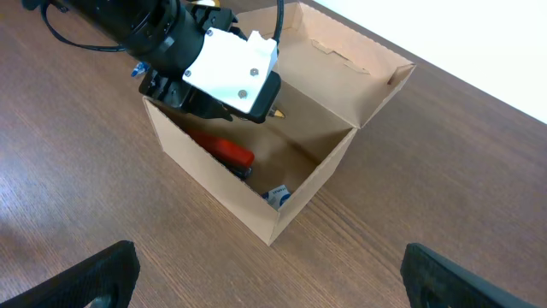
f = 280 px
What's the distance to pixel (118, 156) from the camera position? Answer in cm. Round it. 36 cm.
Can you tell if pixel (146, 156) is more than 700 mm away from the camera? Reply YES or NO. NO
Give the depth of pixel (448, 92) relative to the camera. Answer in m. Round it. Depth: 0.50 m.
